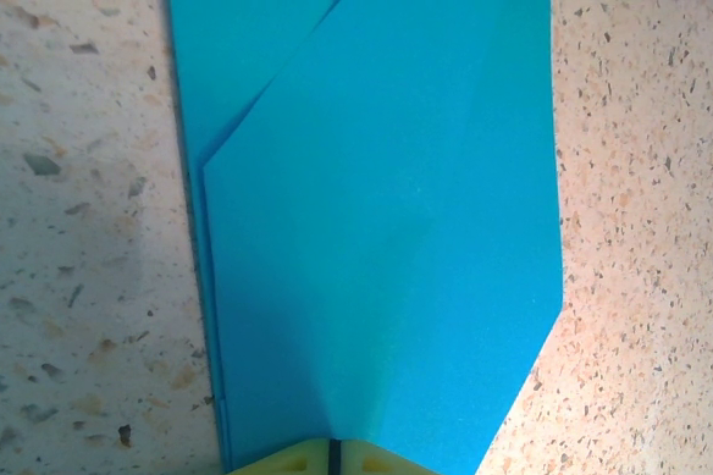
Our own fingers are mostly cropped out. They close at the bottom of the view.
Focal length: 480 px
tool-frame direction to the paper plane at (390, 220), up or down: up
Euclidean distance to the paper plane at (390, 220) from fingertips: 0.052 m
